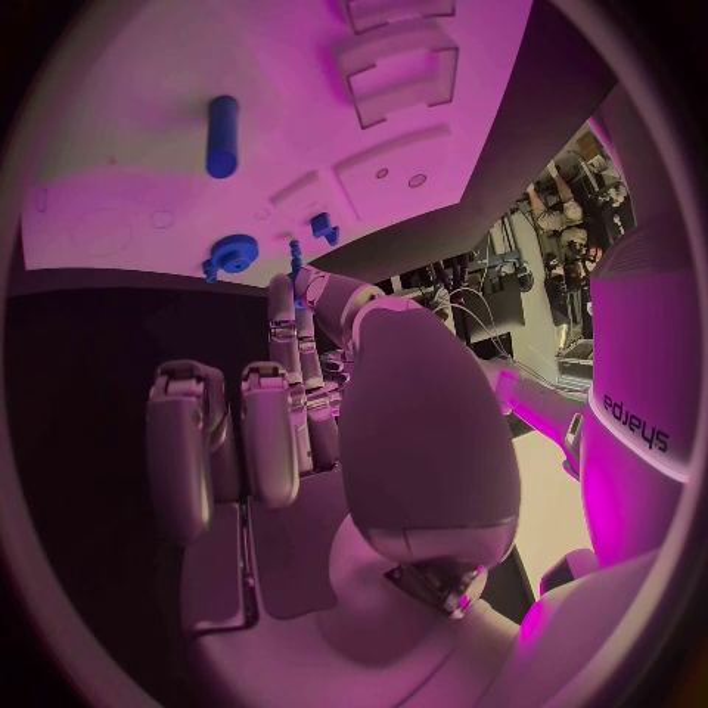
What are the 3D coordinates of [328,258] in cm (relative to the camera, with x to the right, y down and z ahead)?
(-3.7, -14.3, 36.1)

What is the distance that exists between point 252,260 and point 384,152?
183 mm

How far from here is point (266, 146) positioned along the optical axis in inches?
4.23

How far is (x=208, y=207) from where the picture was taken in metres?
0.134

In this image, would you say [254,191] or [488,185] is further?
[488,185]

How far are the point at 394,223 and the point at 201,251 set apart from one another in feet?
0.904

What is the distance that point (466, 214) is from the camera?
0.315 meters

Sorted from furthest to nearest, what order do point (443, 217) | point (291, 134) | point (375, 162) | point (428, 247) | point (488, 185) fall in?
point (428, 247)
point (443, 217)
point (488, 185)
point (375, 162)
point (291, 134)

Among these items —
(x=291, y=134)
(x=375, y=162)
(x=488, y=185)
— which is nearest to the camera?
(x=291, y=134)

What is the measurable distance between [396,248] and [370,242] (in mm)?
96

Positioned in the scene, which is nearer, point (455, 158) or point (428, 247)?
point (455, 158)

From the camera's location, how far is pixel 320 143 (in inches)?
4.80

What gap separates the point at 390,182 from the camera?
18.0 cm

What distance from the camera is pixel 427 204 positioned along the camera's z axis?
0.803ft

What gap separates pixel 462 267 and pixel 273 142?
2.537 ft

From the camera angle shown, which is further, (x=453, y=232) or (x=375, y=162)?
(x=453, y=232)

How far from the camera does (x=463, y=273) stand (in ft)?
2.254

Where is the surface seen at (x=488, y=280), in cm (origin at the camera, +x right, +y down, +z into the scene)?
(106.6, -43.5, 124.9)

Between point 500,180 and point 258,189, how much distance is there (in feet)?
1.100

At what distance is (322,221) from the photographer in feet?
0.669

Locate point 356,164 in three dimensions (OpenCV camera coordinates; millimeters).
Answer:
(7, -135, 148)

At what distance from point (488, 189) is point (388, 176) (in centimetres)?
20.9

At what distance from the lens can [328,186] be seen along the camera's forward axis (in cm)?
16.9
